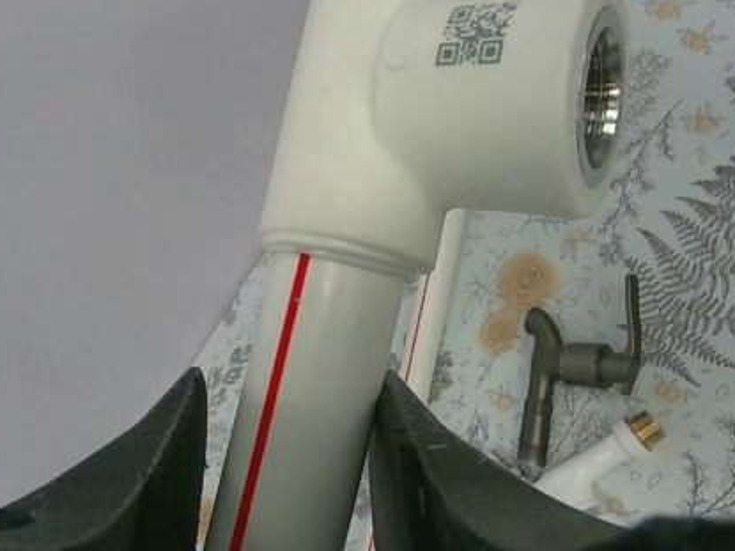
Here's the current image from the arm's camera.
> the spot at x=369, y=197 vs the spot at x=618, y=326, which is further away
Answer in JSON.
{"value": "spot at x=618, y=326"}
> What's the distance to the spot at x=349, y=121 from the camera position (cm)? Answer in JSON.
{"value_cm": 11.8}
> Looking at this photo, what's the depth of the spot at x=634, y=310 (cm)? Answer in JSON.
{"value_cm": 44.7}
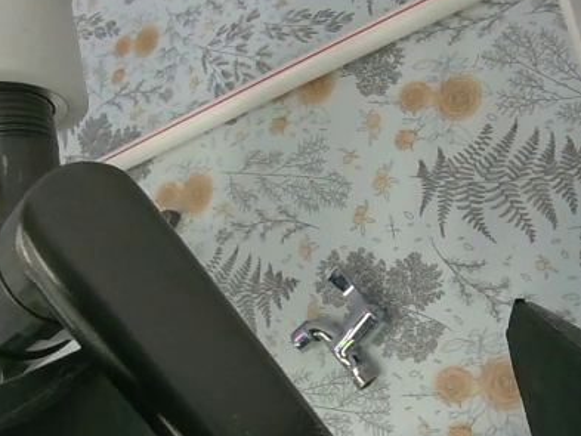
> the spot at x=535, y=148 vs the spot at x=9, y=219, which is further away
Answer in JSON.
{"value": "spot at x=535, y=148"}
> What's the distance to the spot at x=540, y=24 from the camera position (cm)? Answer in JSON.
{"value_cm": 46.1}
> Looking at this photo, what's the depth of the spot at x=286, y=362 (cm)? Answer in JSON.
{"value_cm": 52.5}
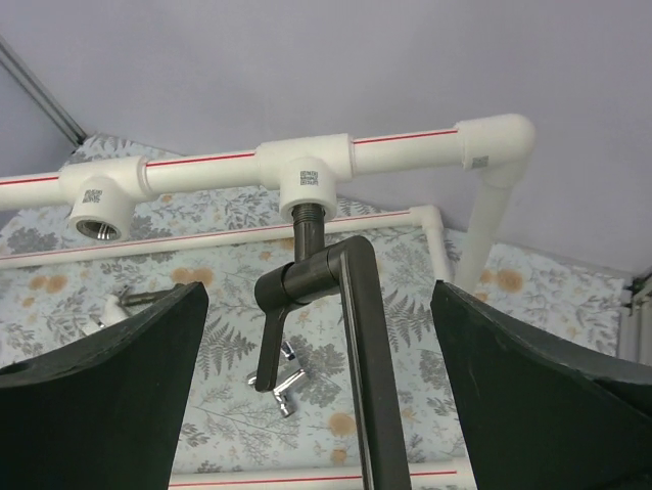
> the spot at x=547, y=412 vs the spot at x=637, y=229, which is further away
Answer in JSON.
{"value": "spot at x=637, y=229"}
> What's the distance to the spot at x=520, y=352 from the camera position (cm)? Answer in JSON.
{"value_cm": 8.6}
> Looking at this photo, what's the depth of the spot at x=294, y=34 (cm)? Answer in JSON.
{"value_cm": 50.6}
